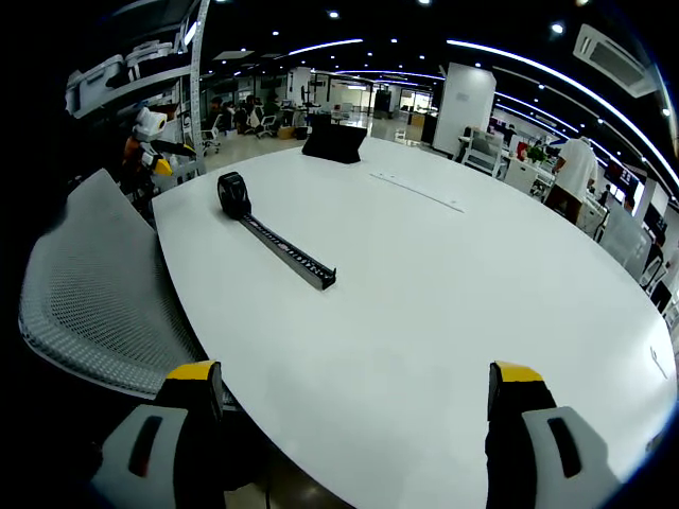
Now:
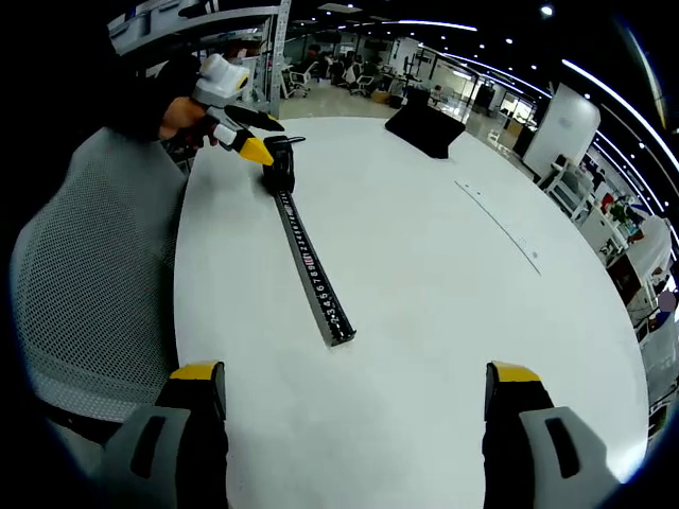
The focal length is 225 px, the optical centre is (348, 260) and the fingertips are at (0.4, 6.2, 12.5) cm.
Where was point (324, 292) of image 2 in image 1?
[303, 259]
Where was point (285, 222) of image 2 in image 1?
[255, 231]
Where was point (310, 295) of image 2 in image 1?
[293, 266]
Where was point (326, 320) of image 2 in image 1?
[312, 273]
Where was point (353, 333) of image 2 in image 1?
[334, 275]
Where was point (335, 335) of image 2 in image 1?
[323, 280]
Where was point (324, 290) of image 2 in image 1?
[302, 258]
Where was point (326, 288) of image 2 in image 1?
[303, 257]
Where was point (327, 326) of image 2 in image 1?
[314, 276]
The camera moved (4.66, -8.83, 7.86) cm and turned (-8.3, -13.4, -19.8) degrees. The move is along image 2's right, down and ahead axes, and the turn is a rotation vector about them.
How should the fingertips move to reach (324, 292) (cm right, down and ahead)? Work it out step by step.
Same point in image 1: (303, 259)
Lens distortion: small
Corrected for the turn = (303, 259) rotated by (8.3, 13.4, 19.8) degrees = (364, 221)
Parallax in y = 221 − 292 = -71 px
Pixels from centre = 221 − 260 = -39 px
Depth = (focal length × move down − pixels from centre × move ahead) / parallax = (225 × (-8.83) − (-39) × 7.86) / (-71) = (-1986.75 − (-306.54)) / (-71) = -1680.21 / (-71) = 23.7 cm
Right of the camera = (x − centre x) × depth / focal length = (324 − 348) × 23.7 / 225 = -2.5 cm
Down from the camera = (y − centre y) × depth / focal length = (292 − 260) × 23.7 / 225 = 3.4 cm
From the fingertips = (right, down, depth) − fingertips = (-2.5, 3.4, 23.7) − (0.4, 6.2, 12.5) = (-2.9, -2.8, 11.2) cm
Would closing now pinch that exact spot? no
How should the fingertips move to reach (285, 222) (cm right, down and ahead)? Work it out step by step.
Same point in image 1: (255, 231)
Lens distortion: too large to triangulate
Depth by eye ≈ 29.9 cm
Right of the camera ≈ -8.6 cm
Down from the camera ≈ -5.2 cm
From the fingertips = (right, down, depth) − fingertips = (-8.6, -5.2, 29.9) − (0.4, 6.2, 12.5) = (-9.0, -11.4, 17.4) cm
Would closing now pinch that exact spot? no
